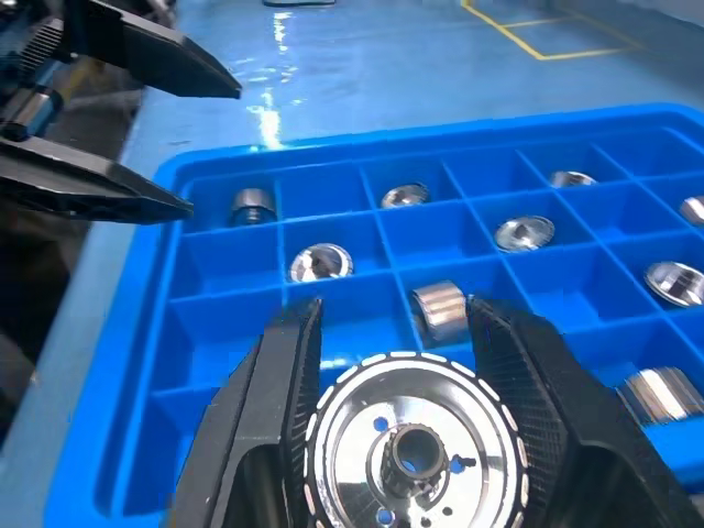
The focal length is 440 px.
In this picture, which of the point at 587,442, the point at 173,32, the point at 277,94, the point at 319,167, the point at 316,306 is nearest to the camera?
the point at 587,442

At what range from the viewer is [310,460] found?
72 mm

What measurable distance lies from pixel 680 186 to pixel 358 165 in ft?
0.645

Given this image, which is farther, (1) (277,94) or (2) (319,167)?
(1) (277,94)

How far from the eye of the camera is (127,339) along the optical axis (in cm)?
17.4

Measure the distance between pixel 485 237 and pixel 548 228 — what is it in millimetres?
43

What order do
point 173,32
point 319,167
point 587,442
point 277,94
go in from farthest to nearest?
point 277,94 → point 319,167 → point 173,32 → point 587,442

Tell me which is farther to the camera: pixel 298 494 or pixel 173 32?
pixel 173 32

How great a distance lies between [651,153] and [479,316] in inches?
11.05

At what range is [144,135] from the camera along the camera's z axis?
0.444 m

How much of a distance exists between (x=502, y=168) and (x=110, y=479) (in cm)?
28.2

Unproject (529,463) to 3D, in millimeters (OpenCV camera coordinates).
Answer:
(31, 34, 72)

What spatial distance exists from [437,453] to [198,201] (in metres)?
0.242

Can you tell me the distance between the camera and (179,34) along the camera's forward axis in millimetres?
190

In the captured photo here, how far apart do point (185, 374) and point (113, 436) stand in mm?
61

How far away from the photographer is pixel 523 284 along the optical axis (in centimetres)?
24.1

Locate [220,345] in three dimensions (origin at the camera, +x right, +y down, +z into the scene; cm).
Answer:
(-6.6, 4.3, 22.7)

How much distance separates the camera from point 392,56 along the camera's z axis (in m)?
0.575

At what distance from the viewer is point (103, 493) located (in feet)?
0.445

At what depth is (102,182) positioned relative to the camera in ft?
0.457

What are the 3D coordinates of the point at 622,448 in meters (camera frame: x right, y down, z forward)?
(0.039, 0.026, 0.060)

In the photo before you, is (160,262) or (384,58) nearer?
(160,262)

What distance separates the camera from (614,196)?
0.883 feet
